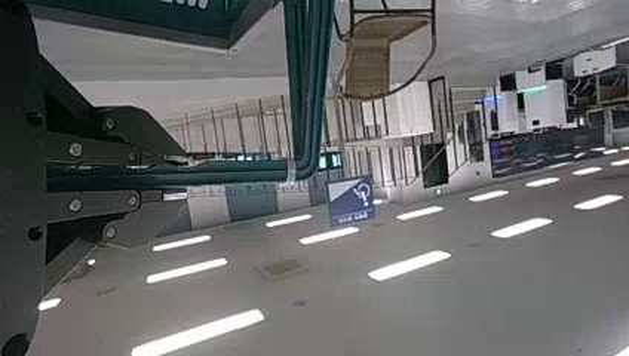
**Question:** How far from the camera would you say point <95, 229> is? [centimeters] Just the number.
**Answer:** 14.2

